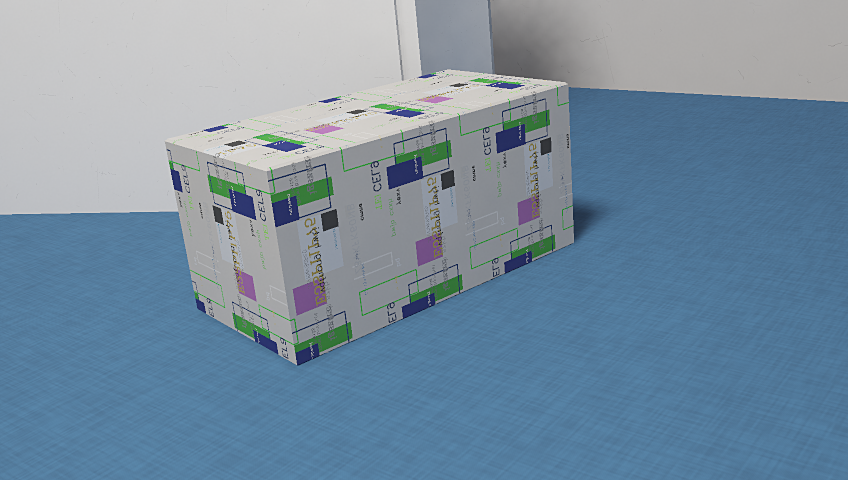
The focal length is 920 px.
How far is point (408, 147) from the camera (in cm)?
30.5
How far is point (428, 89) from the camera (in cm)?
36.0
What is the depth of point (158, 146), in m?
0.454
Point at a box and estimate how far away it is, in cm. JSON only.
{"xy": [372, 204], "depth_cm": 30.0}
